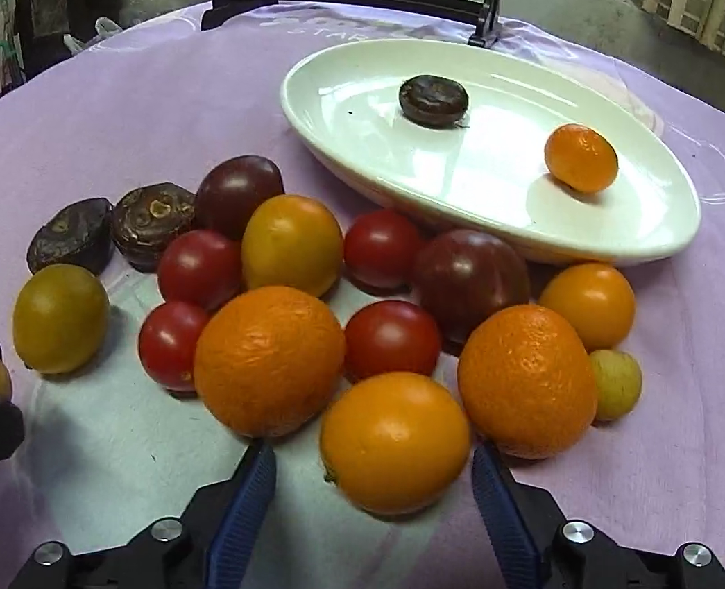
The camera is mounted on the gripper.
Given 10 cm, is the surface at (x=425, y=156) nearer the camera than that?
No
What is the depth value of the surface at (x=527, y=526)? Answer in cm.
Roughly 7.3 cm
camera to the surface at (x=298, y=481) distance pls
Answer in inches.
Roughly 4.6 in
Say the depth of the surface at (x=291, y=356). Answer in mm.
Roughly 103 mm
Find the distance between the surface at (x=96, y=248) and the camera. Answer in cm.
Roughly 16.1 cm
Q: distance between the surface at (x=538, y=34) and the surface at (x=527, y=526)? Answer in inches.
Roughly 23.9 in
